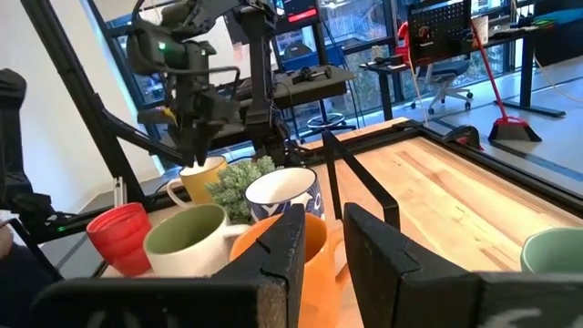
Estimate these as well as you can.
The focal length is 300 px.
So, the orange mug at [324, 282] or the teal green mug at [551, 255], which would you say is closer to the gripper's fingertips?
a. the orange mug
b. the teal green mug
a. the orange mug
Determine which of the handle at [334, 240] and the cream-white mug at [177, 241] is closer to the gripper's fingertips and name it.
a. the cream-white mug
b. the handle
b. the handle
